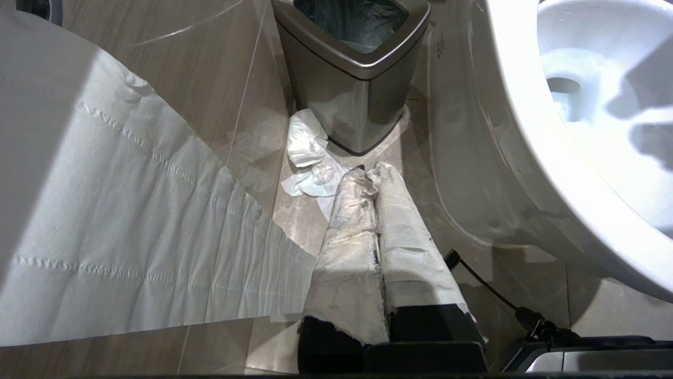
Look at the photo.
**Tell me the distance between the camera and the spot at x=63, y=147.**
119 mm

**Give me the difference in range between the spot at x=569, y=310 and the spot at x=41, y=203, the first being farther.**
607 mm

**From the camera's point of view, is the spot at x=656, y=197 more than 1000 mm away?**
no

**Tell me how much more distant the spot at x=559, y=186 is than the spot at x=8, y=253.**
205 mm

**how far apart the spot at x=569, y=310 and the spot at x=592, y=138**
392 mm

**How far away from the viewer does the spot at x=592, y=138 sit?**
531 mm

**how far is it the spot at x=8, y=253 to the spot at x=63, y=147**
38 mm

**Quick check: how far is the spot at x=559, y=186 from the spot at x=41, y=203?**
354 mm

